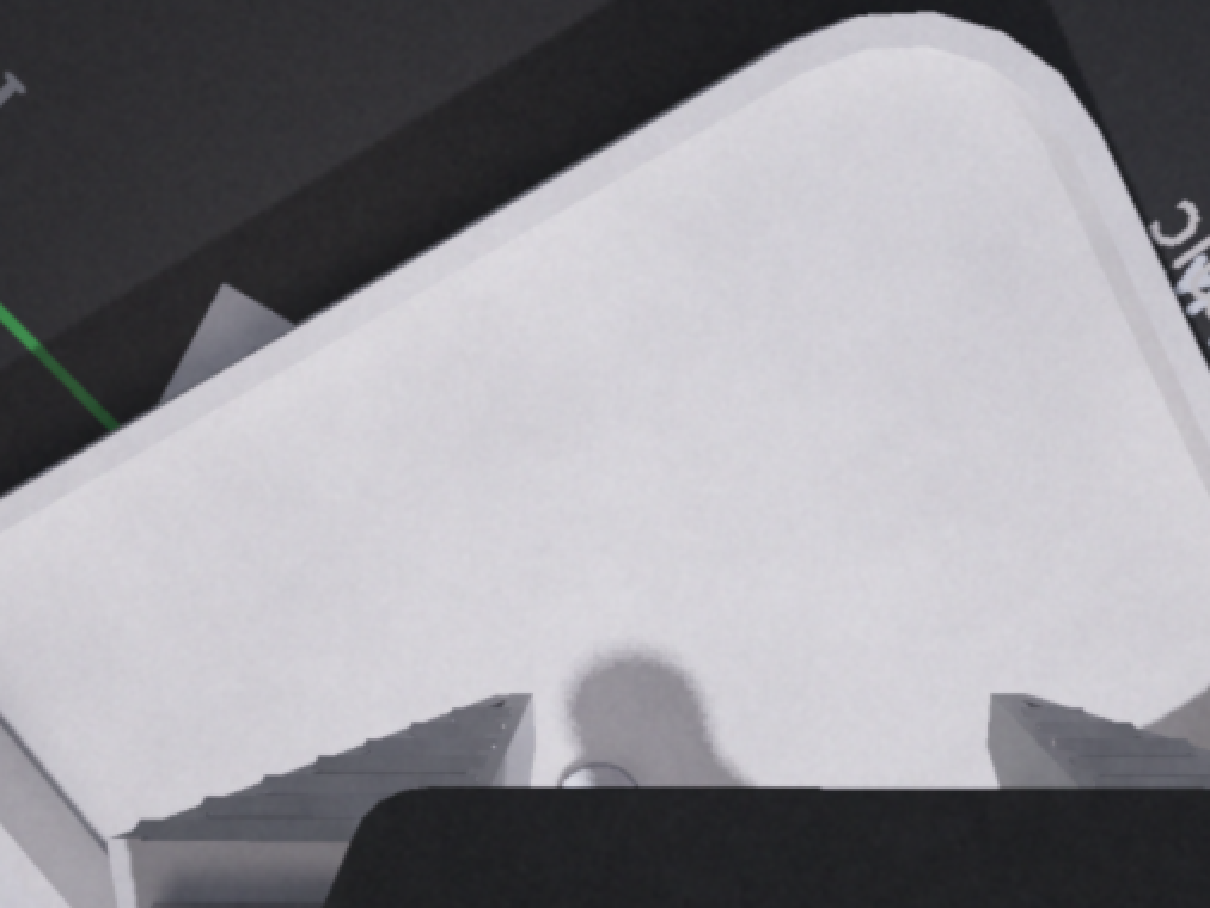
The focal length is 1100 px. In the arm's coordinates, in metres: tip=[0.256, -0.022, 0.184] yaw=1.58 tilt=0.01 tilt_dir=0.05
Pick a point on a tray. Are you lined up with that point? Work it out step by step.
Tray: pixel (654, 488)
Where the gripper would land: (728, 455)
Error right in the image ~ -0.016 m
Error up in the image ~ -0.008 m
Image right, in the arm's axes = (cos(yaw), sin(yaw)) = (cos(1.58), sin(1.58)) = (-0.009, 1.000)
Image up, in the arm's axes = (-sin(yaw), cos(yaw)) = (-1.000, -0.009)
Move = error right * image right + error up * image up = -0.016 * (-0.009, 1.000) + (-0.008) * (-1.000, -0.009) = (0.008, -0.016) m
Goal = tip + move = (0.256, -0.022) + (0.008, -0.016) = (0.264, -0.038) m
Distance to move = sqrt(0.008**2 + (-0.016)**2) = 0.018 m
Lined up (within 0.02 m)? 0.018 < 0.02, so yes
